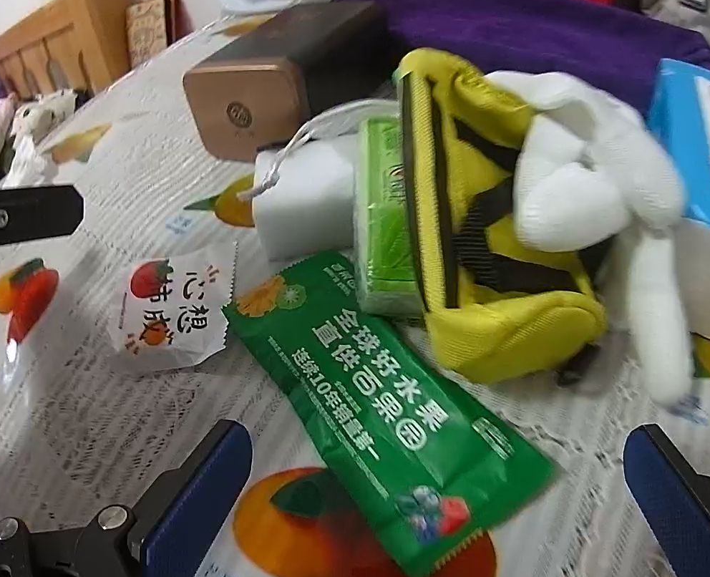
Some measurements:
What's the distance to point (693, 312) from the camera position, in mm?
Approximately 133 mm.

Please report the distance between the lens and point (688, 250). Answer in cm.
Close to 11.6 cm.

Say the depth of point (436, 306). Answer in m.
Depth: 0.110 m.

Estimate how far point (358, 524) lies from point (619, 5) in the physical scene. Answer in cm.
Roughly 52.2 cm.

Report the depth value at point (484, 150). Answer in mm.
It's about 143 mm away.

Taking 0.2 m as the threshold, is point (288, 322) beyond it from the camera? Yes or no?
no

